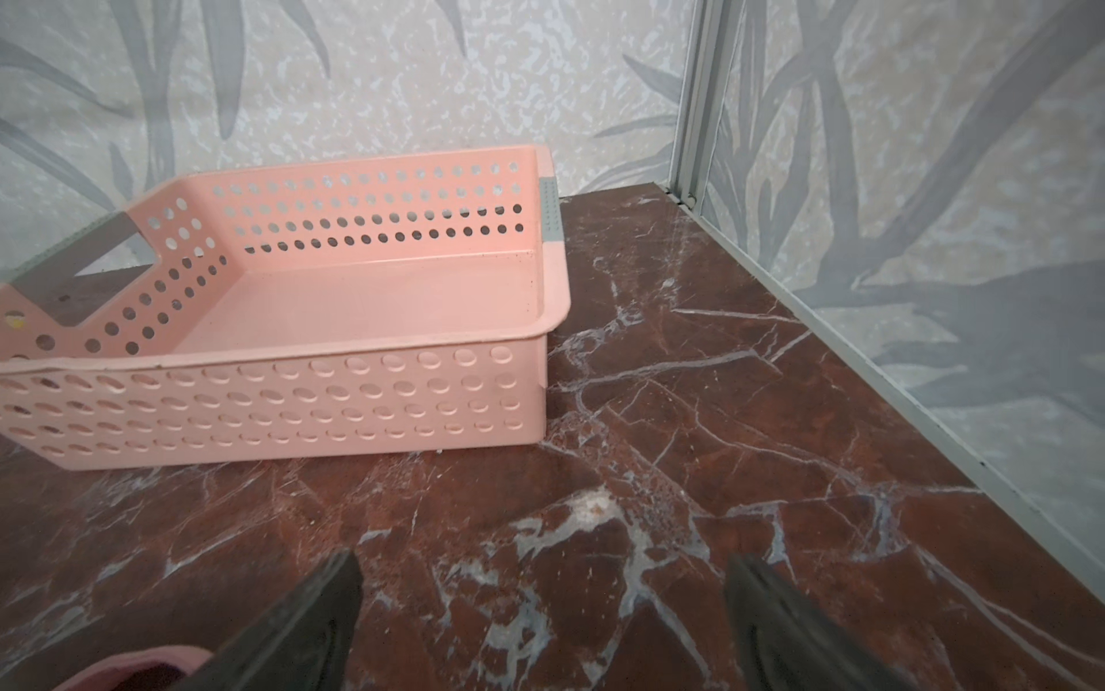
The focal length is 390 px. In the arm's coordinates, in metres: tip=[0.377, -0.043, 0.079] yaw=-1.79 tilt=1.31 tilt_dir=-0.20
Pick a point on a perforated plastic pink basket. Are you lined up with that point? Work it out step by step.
Perforated plastic pink basket: at (298, 407)
Spot straight below the gripper: (557, 656)
Error right in the picture ≈ -0.116 m
Error up in the picture ≈ 0.079 m
Picture right, in the arm's axes = (cos(yaw), sin(yaw)) = (cos(-1.79), sin(-1.79)) = (-0.217, -0.976)
Picture up, in the arm's axes = (-sin(yaw), cos(yaw)) = (0.976, -0.217)
Move = error right * picture right + error up * picture up = -0.116 * (-0.217, -0.976) + 0.079 * (0.976, -0.217) = (0.102, 0.096) m
Target = tip + move = (0.377, -0.043) + (0.102, 0.096) = (0.479, 0.053) m
Distance to move = sqrt(0.102^2 + 0.096^2) = 0.140 m
Lined up (within 0.02 m)? 0.140 >= 0.02, so no
